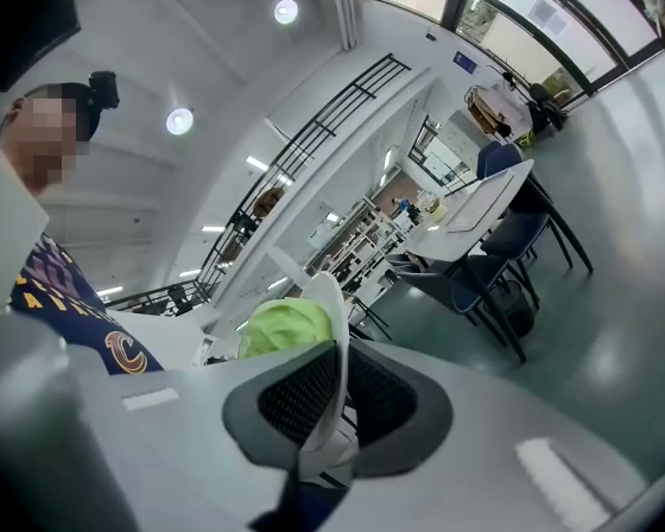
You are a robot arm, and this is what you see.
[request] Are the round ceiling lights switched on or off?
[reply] The round ceiling lights are switched on.
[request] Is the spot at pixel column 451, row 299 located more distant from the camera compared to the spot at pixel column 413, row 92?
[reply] No
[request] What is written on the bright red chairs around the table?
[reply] The chairs are dark blue, not red.
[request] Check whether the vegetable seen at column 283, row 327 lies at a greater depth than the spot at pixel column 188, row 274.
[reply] No
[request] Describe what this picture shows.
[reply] A tilted wide-angle view from a gripper shows a light green leafy-looking object by a white dish, a person in a dark jersey on the left, and a large room with a table, chairs and an upper level with a railing.
